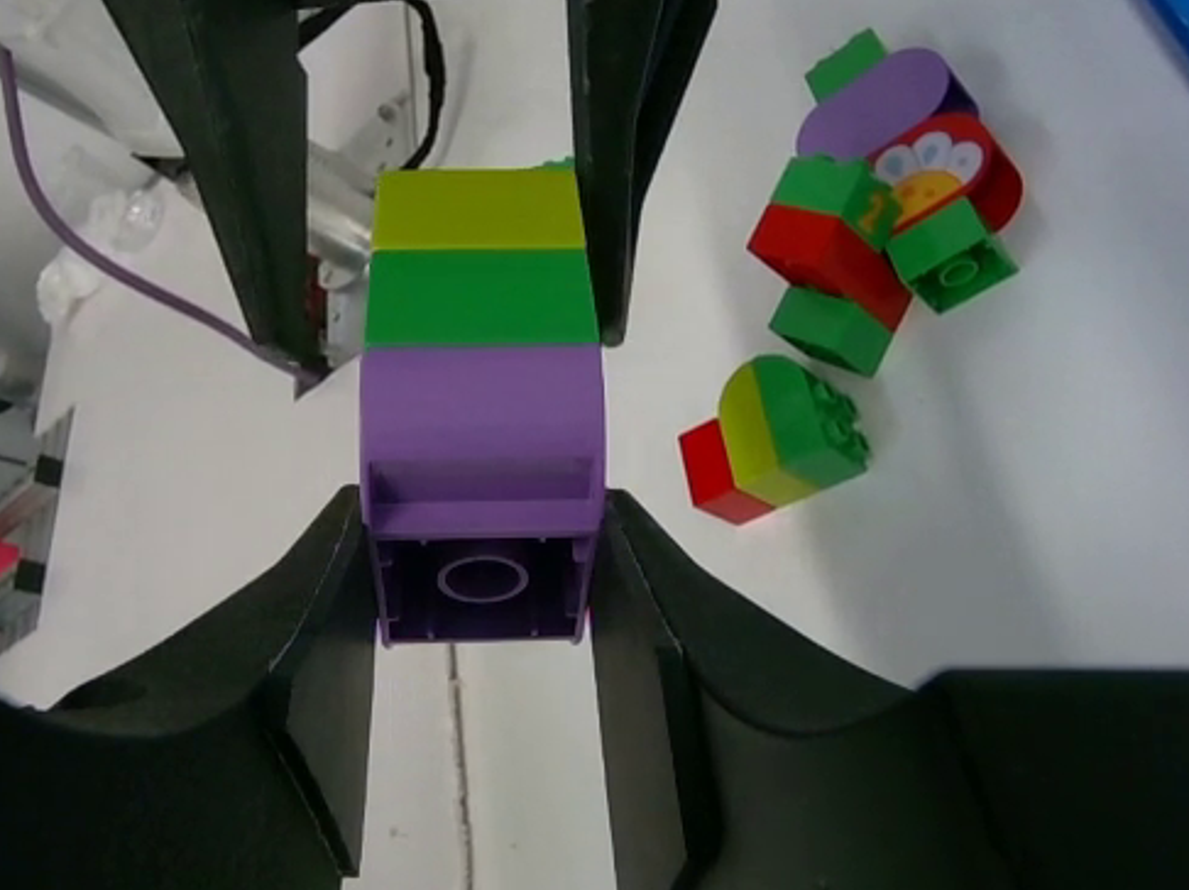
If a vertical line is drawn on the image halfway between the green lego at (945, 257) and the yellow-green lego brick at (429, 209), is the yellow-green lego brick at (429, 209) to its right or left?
left
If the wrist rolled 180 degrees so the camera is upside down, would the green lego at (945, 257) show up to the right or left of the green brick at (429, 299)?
left
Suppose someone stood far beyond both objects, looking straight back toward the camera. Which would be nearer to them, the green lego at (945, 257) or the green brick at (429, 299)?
the green lego
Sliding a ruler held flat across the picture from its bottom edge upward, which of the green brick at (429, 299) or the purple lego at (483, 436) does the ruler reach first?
the purple lego
